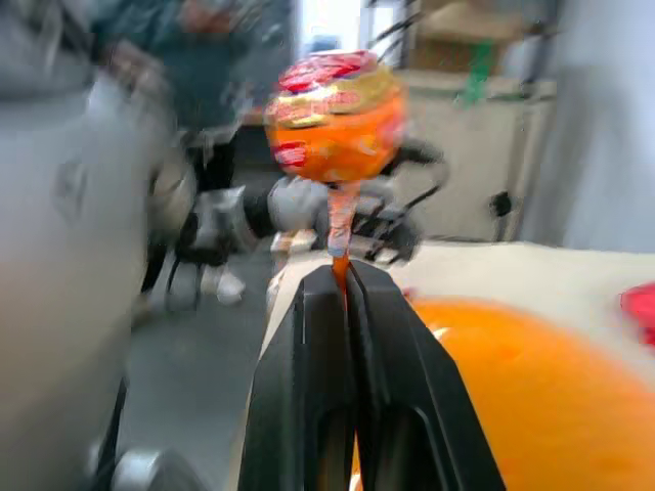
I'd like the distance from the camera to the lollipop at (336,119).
3.7 in

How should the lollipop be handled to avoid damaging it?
Hold it gently by its stick and avoid knocking the candy against anything.

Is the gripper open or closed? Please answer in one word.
Closed

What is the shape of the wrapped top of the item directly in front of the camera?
Round, like a ball

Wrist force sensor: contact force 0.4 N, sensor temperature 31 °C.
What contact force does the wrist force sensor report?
0.4 N

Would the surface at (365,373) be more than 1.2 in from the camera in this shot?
Yep

